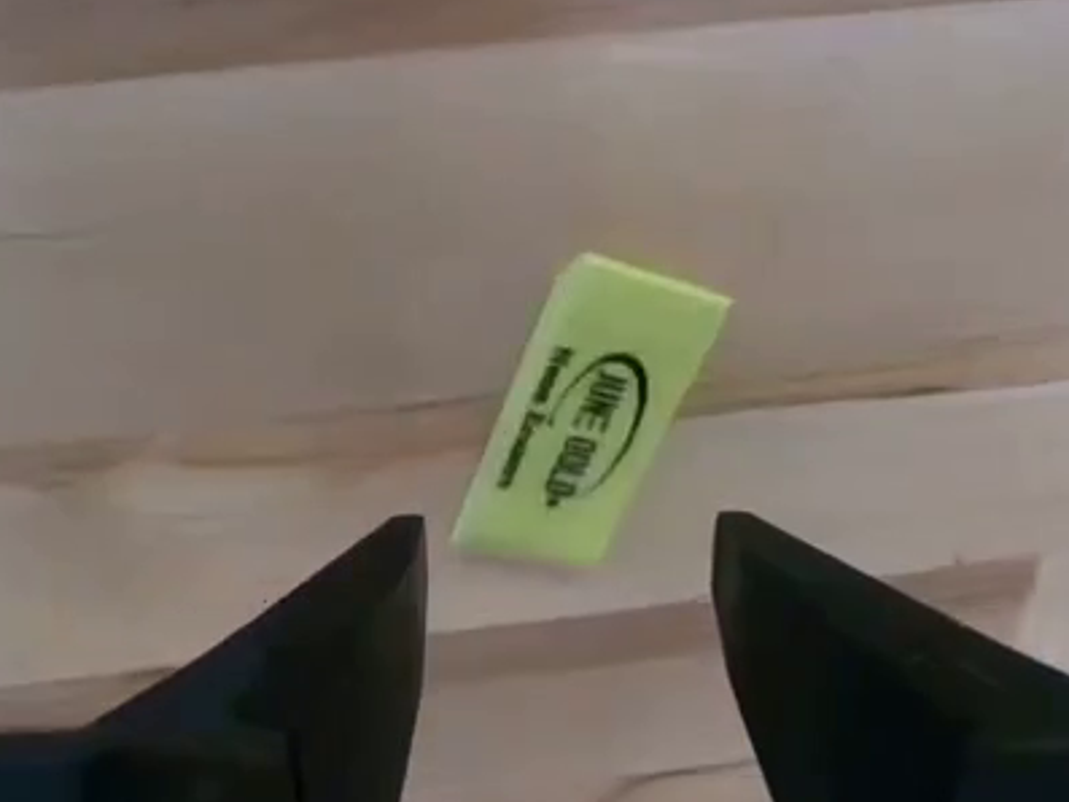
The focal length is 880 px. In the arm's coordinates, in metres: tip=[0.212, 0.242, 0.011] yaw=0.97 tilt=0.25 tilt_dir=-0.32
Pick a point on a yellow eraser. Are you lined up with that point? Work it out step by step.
Yellow eraser: at (628, 326)
Where the gripper would land: (565, 459)
Error right in the image ≈ 0.007 m
Error up in the image ≈ 0.021 m
Image right, in the arm's axes = (cos(yaw), sin(yaw)) = (cos(0.97), sin(0.97)) = (0.565, 0.825)
Image up, in the arm's axes = (-sin(yaw), cos(yaw)) = (-0.825, 0.565)
Move = error right * image right + error up * image up = 0.007 * (0.565, 0.825) + 0.021 * (-0.825, 0.565) = (-0.013, 0.018) m
New position = tip + move = (0.212, 0.242) + (-0.013, 0.018) = (0.199, 0.260) m
Distance to move = sqrt((-0.013)^2 + 0.018^2) = 0.022 m
Lined up (within 0.02 m)? 0.022 >= 0.02, so no
